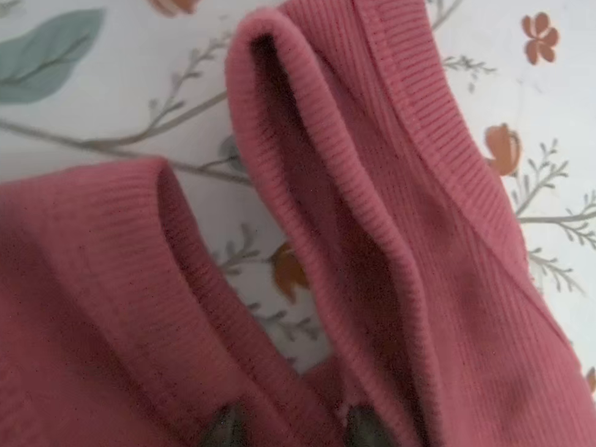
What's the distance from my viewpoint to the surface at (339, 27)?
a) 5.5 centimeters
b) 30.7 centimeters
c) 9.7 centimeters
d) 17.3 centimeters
c)
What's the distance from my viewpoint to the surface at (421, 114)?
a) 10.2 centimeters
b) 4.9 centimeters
a)
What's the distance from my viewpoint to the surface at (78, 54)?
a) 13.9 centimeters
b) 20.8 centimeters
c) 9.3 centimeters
c)
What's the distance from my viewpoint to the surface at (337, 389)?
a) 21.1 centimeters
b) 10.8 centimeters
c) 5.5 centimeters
b)
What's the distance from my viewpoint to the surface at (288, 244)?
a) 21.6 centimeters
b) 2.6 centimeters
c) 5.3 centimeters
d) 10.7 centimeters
d)
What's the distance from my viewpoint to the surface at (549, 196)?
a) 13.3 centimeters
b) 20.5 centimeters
a)
